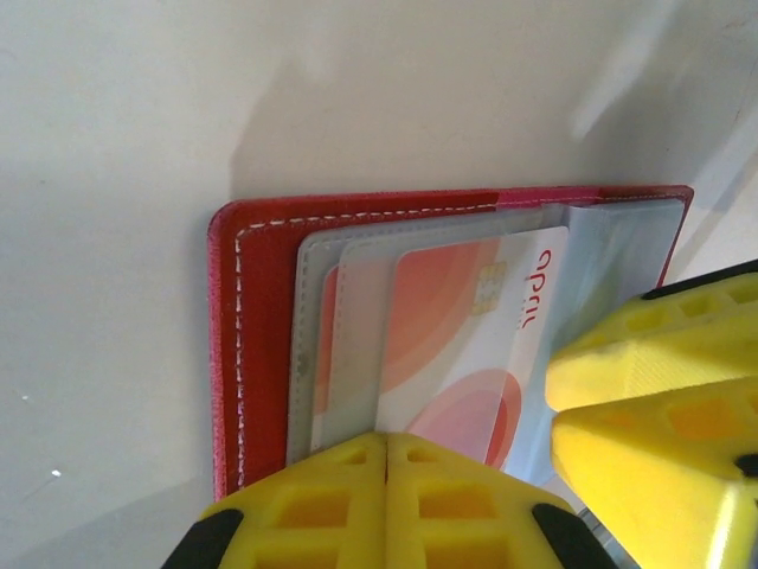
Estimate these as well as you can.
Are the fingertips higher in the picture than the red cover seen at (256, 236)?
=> No.
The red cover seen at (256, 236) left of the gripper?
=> Yes.
